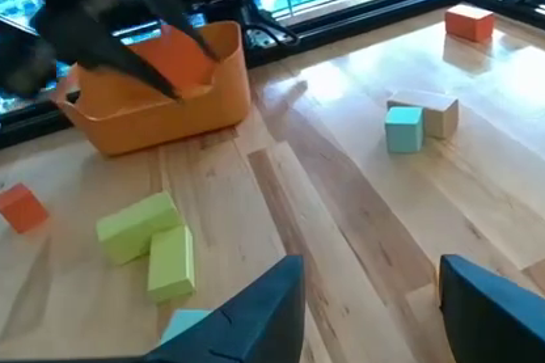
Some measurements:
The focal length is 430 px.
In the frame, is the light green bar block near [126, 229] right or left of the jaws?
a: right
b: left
b

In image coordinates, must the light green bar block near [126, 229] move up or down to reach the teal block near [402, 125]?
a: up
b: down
a

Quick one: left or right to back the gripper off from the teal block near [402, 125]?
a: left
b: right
a

